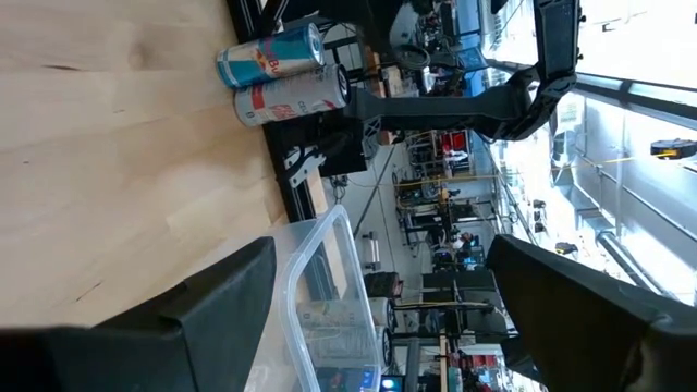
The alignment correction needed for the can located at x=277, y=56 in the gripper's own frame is 9.5 cm left and 6.2 cm up.
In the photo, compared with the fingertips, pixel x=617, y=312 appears lower.
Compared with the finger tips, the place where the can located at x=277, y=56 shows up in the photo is higher.
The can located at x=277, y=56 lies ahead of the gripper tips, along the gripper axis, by 36.9 cm.
